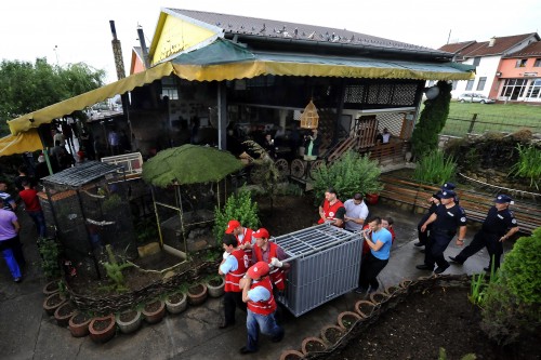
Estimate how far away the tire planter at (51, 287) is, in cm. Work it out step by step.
Endpoints: (42, 291), (59, 285)
Real span ~ 30.1 cm
Apparent span = sqrt((59 - 42)**2 + (291 - 285)**2) = 18 px
Focal length ~ 270 px
Distance = focal length * real span / apparent span = 270 * 30.1 / 18 = 451.5 cm
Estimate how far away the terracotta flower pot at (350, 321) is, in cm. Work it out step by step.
Endpoints: (339, 326), (355, 312)
Real span ~ 30.1 cm
Apparent span = sqrt((355 - 339)**2 + (326 - 312)**2) = 21 px
Distance = focal length * real span / apparent span = 270 * 30.1 / 21 = 387.0 cm
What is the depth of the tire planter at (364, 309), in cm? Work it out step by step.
Endpoints: (354, 307), (375, 307)
Real span ~ 30.8 cm
Apparent span = 375 - 354 = 21 px
Distance = focal length * real span / apparent span = 270 * 30.8 / 21 = 396.0 cm
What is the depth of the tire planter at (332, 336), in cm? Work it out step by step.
Endpoints: (321, 334), (344, 334)
Real span ~ 31.2 cm
Apparent span = 344 - 321 = 23 px
Distance = focal length * real span / apparent span = 270 * 31.2 / 23 = 366.3 cm
